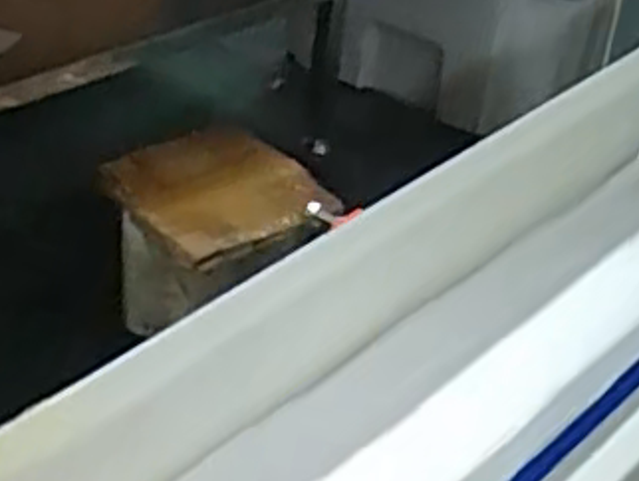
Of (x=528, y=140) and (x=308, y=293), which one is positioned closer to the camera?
(x=308, y=293)

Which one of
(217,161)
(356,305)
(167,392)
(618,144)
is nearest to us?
(167,392)

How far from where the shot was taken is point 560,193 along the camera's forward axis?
68.1 cm

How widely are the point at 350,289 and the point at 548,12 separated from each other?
5.104 feet

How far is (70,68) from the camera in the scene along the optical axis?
1.64m

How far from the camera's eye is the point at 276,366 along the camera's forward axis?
0.53 meters

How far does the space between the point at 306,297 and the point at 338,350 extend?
5.2cm

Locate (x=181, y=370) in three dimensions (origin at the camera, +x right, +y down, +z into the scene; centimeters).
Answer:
(-5.8, 5.4, 48.2)

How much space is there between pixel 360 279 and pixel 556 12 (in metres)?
1.56

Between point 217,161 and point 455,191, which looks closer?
point 455,191

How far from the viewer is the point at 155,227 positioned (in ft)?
5.08

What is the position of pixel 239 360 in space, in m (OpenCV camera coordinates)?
(-0.036, 0.053, 0.509)

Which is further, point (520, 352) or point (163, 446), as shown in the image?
point (520, 352)

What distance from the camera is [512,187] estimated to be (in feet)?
2.10

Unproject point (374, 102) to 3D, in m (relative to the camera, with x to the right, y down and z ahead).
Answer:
(0.109, -0.274, 2.263)

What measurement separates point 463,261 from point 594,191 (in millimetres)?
134

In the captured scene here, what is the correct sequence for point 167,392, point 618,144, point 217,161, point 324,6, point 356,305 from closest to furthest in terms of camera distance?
point 167,392 → point 356,305 → point 618,144 → point 217,161 → point 324,6

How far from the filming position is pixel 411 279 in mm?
594

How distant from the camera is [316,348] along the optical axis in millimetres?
551

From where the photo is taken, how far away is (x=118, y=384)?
0.46 metres

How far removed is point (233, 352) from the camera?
50.2cm

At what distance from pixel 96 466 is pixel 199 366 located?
0.06 meters

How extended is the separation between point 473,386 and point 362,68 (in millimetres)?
1728
